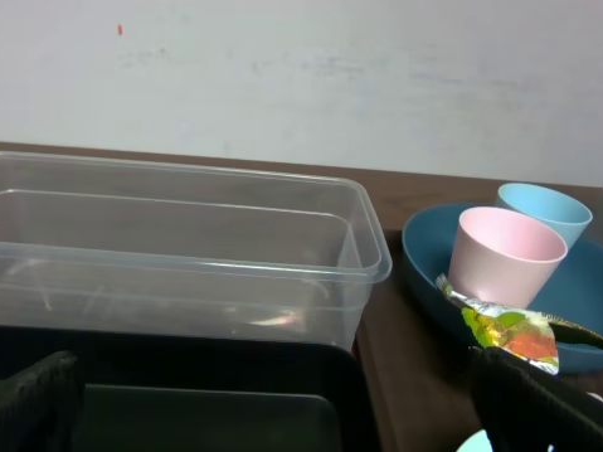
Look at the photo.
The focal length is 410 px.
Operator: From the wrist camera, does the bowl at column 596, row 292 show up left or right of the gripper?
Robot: Right
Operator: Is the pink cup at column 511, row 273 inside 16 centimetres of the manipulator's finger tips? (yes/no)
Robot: No
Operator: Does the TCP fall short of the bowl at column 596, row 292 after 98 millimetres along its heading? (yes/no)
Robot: Yes
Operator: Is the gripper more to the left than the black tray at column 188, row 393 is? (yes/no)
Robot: No
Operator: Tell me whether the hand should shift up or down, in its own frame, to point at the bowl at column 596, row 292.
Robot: Down
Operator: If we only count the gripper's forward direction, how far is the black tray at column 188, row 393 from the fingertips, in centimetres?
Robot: 12.2 centimetres
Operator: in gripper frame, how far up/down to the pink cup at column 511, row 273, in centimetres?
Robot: 8.4 centimetres down
